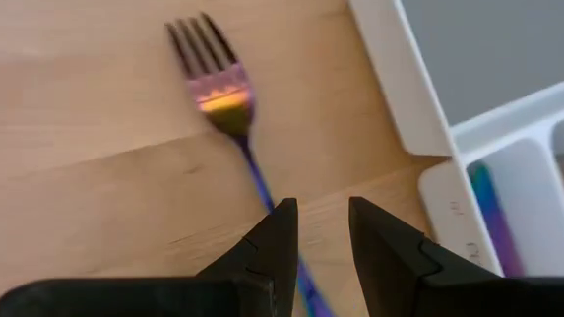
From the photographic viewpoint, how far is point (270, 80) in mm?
172

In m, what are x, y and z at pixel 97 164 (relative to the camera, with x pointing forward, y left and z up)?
(0.145, 0.082, -0.003)

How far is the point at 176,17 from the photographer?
162 millimetres

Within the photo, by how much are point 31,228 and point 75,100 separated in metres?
0.06

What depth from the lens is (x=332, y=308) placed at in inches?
6.58

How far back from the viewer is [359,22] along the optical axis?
0.606ft

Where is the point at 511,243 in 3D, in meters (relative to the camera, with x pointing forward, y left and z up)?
(0.177, -0.132, -0.049)

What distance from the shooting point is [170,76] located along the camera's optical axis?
0.518 ft

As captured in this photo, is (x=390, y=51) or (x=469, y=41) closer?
(x=390, y=51)

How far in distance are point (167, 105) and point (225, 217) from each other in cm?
6.1

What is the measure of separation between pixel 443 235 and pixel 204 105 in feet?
0.47

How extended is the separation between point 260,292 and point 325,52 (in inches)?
6.25

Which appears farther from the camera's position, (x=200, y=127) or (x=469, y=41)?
(x=469, y=41)

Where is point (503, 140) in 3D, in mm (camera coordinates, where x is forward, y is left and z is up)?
(154, -110, 9)

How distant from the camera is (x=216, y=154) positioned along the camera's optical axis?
0.16 metres

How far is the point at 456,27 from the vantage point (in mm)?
211

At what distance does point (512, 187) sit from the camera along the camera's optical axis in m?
0.17

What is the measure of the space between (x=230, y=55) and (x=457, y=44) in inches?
6.05

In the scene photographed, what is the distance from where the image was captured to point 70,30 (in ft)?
0.48

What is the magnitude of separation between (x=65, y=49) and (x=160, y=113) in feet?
0.16
